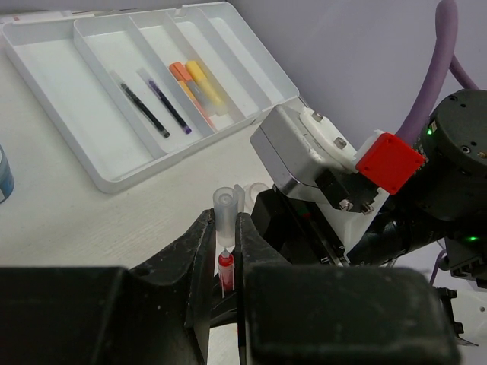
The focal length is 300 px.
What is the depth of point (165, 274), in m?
0.073
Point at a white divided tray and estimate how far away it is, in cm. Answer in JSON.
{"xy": [66, 57], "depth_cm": 46.1}
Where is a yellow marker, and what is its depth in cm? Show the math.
Pixel: (193, 68)
Edge pixels: (188, 61), (224, 113)
Size in pixels = √((224 - 188)² + (113 - 61)²) = 63 px
Real size ≈ 11.7 cm
Distance from the camera = focal length × real size / size in pixels = 300 × 11.7 / 63 = 55.7 cm
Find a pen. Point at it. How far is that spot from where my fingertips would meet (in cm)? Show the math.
Where the fingertips would meet: at (227, 219), depth ≈ 14.9 cm
Pen: at (129, 93), depth ≈ 48.0 cm
Ahead = object depth - fingertip depth = 48.0 - 14.9 = 33.1 cm
Right of the fingertips ≈ -16.9 cm
Down from the fingertips ≈ -16.6 cm
Straight-line distance = √(ahead² + right² + down²) = √(33.1² + (-16.9)² + (-16.6)²) = 40.7 cm
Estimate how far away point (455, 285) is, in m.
0.670
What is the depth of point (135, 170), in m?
0.398
